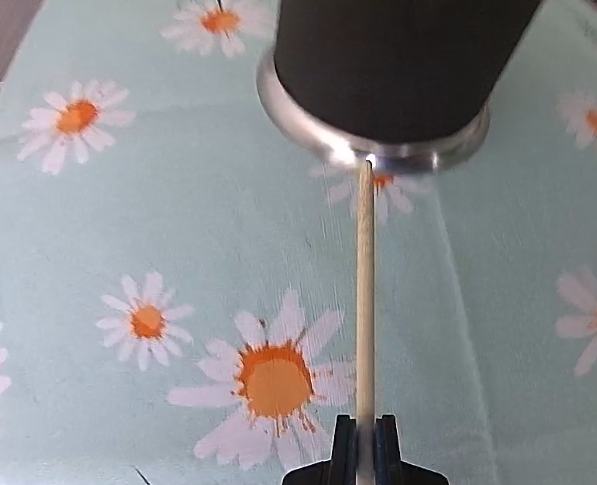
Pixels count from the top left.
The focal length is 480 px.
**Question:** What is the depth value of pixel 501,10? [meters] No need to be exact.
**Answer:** Around 0.14m

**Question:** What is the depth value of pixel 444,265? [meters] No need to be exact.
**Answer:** Around 0.19m

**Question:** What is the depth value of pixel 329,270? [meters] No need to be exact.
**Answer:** Around 0.19m

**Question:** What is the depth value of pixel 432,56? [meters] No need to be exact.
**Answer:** Around 0.16m

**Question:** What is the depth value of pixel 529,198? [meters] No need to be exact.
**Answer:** Around 0.21m

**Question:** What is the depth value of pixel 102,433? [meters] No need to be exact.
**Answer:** Around 0.15m

